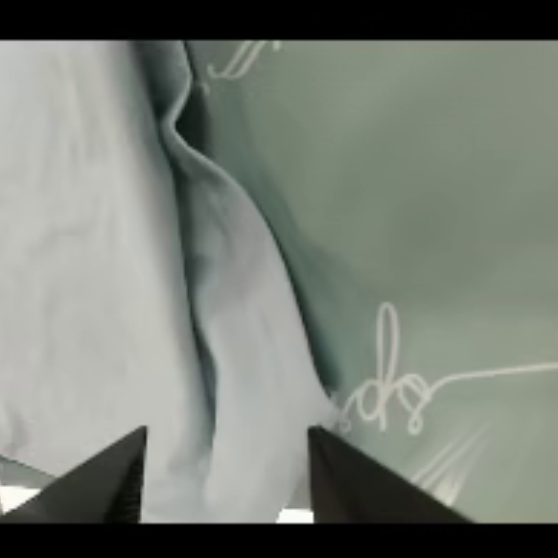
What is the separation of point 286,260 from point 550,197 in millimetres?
92

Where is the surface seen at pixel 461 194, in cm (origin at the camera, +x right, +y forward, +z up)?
(5.1, 19.3, 2.4)

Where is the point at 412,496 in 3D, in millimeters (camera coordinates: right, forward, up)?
(29, 146, -48)

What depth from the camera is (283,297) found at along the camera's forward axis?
24.4 cm

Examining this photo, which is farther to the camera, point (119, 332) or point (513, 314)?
point (119, 332)

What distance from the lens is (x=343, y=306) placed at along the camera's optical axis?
9.05 inches

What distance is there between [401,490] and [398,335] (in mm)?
77

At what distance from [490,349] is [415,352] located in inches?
0.99

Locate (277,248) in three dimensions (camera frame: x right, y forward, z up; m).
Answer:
(-0.001, 0.240, 0.011)

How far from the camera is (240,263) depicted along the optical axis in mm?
254

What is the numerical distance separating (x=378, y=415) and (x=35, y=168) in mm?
205

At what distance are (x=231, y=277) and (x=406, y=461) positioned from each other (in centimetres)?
9.4

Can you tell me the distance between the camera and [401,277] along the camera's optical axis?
214 millimetres

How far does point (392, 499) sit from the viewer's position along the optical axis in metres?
0.144

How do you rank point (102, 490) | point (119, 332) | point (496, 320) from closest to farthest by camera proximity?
point (102, 490) < point (496, 320) < point (119, 332)

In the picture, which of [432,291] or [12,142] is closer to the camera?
[432,291]

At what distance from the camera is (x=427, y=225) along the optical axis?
20.2cm

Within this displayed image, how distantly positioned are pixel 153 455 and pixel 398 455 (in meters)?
0.132

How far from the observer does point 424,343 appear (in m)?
0.214

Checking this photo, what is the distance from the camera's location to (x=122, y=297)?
1.002 feet

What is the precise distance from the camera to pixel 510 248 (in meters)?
0.189

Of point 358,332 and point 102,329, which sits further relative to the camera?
point 102,329

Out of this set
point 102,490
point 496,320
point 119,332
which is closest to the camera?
point 102,490
